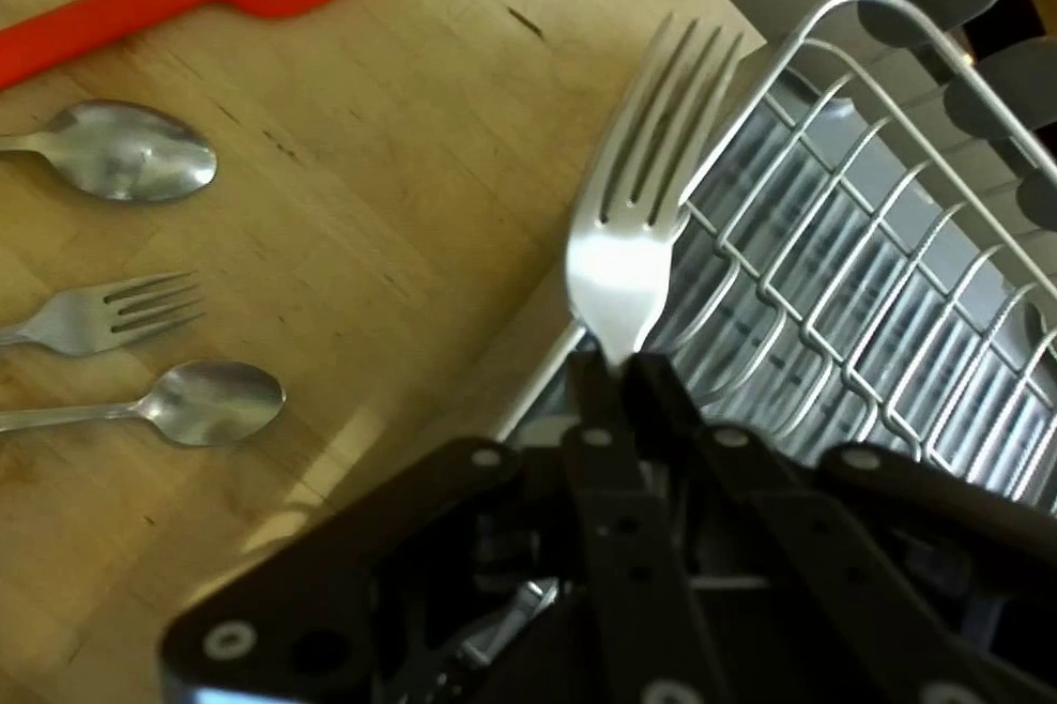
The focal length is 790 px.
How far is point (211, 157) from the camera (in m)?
0.337
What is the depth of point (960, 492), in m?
0.112
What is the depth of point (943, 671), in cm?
7.2
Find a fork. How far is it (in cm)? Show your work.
Location: (628, 224)
Opposite edges: (586, 174), (681, 202)
Size in the image = √((681 − 586)² + (202 − 174)²) = 99 px
Actual size ≈ 2.1 cm
Depth = focal length × actual size / size in the image = 790 × 2.1 / 99 = 16.8 cm
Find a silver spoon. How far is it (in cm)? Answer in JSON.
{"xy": [214, 400], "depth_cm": 31.8}
